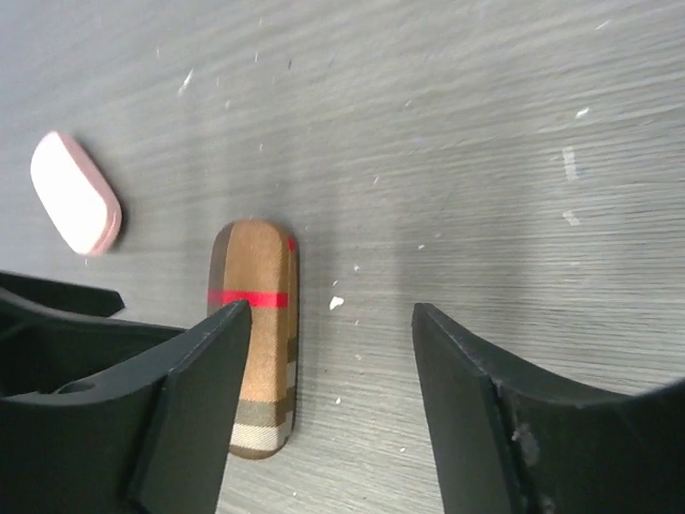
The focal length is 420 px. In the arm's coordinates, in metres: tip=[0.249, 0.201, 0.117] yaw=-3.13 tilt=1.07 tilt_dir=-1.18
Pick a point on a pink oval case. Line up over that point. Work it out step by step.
Pink oval case: pixel (77, 197)
Where the gripper would land: (436, 306)
Gap right in the picture: about -0.330 m
Gap up in the picture: about 0.096 m
Picture right, in the arm's axes = (cos(yaw), sin(yaw)) = (cos(-3.13), sin(-3.13)) = (-1.000, -0.012)
Picture up, in the arm's axes = (-sin(yaw), cos(yaw)) = (0.012, -1.000)
Move = gap right * picture right + gap up * picture up = -0.330 * (-1.000, -0.012) + 0.096 * (0.012, -1.000) = (0.331, -0.092) m
New position = tip + move = (0.249, 0.201) + (0.331, -0.092) = (0.580, 0.109) m
Length of the move = sqrt(0.331^2 + (-0.092)^2) = 0.344 m
Lined up before moving (within 0.02 m)? 0.344 >= 0.02, so no
